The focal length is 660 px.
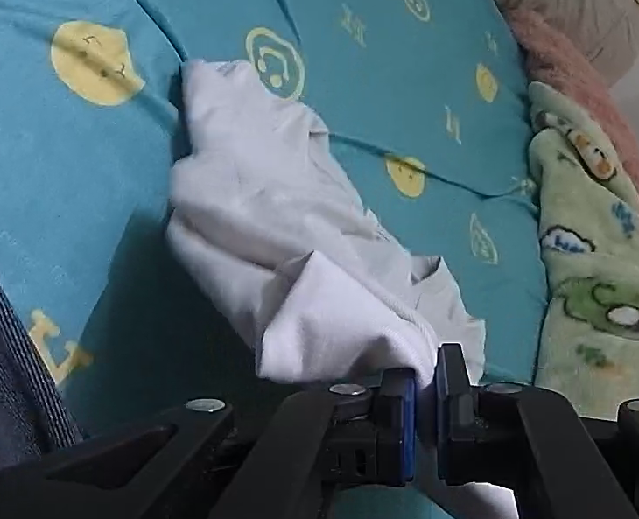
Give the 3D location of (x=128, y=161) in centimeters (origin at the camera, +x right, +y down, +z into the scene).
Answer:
(-12.5, -6.1, 40.8)

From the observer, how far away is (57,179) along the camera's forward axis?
0.366m

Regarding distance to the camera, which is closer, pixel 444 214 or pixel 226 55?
pixel 226 55

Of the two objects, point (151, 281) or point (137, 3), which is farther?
point (137, 3)

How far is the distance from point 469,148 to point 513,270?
0.180 metres

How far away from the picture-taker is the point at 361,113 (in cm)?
67.3

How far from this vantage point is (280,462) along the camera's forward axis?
8.4cm

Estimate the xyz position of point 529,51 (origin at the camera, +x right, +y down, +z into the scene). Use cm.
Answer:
(40.9, -41.2, 120.3)

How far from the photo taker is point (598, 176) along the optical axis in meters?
1.023

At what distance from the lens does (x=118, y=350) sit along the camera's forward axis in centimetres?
36.5

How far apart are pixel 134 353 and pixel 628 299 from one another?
0.729 metres

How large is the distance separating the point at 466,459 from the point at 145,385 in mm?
296

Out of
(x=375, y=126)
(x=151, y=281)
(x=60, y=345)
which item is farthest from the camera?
(x=375, y=126)

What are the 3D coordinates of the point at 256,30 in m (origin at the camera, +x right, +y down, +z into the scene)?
(-0.062, -0.209, 0.577)

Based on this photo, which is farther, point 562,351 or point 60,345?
point 562,351

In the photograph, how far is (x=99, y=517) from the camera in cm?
6.9

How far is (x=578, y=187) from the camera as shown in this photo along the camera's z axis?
3.187 feet

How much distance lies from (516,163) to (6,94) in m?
0.819

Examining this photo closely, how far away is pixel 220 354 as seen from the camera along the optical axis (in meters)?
0.420

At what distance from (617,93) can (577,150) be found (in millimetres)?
713

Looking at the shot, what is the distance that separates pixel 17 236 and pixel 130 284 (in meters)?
0.077

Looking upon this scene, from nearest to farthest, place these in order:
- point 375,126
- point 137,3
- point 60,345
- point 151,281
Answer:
point 60,345
point 151,281
point 137,3
point 375,126

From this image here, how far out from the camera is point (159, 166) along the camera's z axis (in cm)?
42.7
